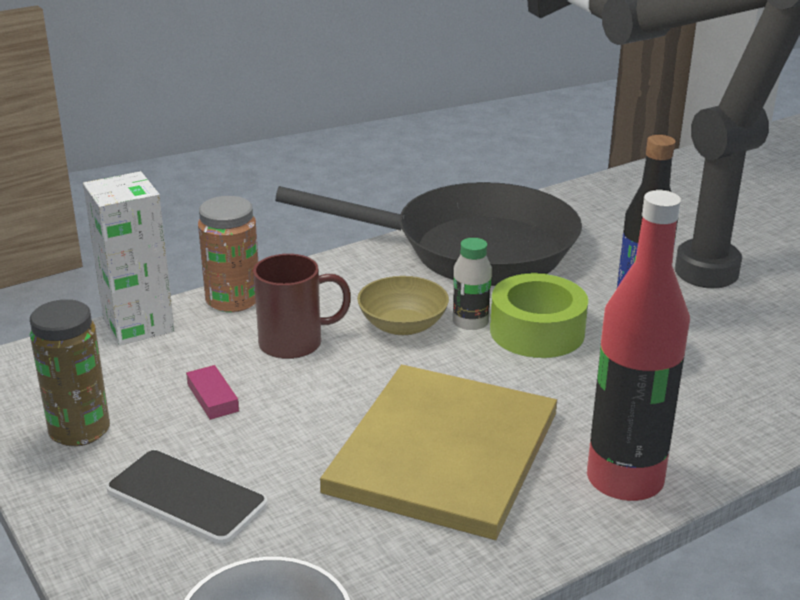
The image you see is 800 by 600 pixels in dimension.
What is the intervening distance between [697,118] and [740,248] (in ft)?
0.81

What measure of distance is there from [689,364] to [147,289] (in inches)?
24.47

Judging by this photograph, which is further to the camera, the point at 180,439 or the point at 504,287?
the point at 504,287

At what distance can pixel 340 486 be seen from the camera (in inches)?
42.69

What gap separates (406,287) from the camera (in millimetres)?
1394

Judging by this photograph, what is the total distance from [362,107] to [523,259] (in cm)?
272.5

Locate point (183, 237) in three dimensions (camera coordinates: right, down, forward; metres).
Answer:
(-0.639, -0.184, 3.376)

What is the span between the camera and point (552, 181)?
146.73 inches

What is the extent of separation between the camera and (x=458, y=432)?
115.1 cm

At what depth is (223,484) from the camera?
1.10m

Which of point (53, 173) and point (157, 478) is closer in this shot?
point (157, 478)

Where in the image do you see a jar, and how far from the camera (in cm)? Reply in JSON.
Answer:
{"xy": [69, 372], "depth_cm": 110.9}

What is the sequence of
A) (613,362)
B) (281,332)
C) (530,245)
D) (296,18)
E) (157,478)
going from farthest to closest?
(296,18) → (530,245) → (281,332) → (157,478) → (613,362)

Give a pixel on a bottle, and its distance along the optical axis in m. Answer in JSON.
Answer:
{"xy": [640, 364], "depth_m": 1.014}

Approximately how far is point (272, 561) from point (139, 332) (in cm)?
45.2

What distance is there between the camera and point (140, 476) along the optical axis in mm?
1108

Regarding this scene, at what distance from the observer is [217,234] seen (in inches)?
52.30

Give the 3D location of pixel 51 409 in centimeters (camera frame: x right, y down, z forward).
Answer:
(-34.5, 10.9, 113.5)

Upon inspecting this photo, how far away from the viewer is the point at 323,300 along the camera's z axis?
1414 mm
